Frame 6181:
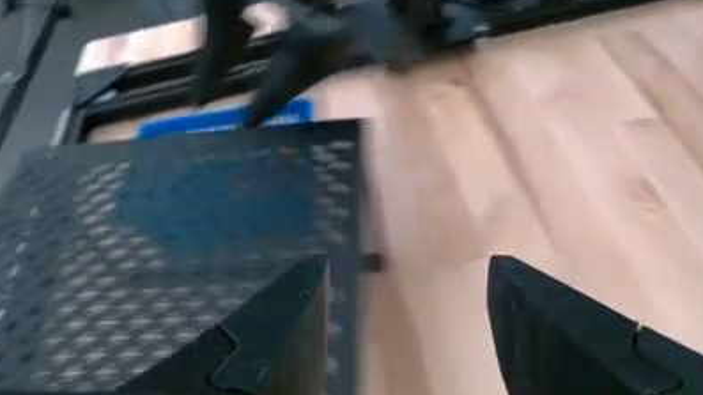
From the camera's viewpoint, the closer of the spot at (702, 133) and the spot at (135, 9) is the spot at (702, 133).
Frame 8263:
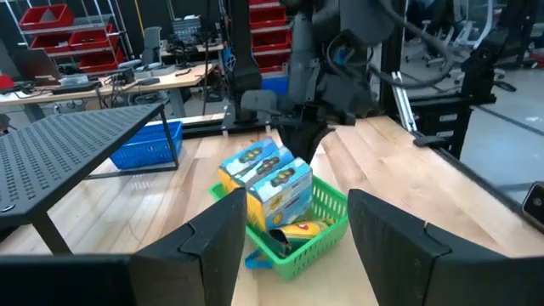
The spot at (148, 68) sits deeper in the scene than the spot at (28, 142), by 1846 mm.
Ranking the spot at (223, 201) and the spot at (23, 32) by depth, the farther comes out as the spot at (23, 32).
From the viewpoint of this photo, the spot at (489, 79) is 684 mm away.
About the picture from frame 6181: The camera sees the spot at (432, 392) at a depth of 356 mm.
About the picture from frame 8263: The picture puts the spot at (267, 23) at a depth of 3600 mm.
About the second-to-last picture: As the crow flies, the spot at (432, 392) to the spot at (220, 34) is 257 mm.
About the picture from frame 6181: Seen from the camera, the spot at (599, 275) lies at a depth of 391 mm.
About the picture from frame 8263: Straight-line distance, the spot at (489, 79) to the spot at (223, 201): 838 mm.
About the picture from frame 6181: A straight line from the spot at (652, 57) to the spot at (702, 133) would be 110 mm long.
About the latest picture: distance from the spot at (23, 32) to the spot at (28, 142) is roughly 4701 mm
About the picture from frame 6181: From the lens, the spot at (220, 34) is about 351 mm away.
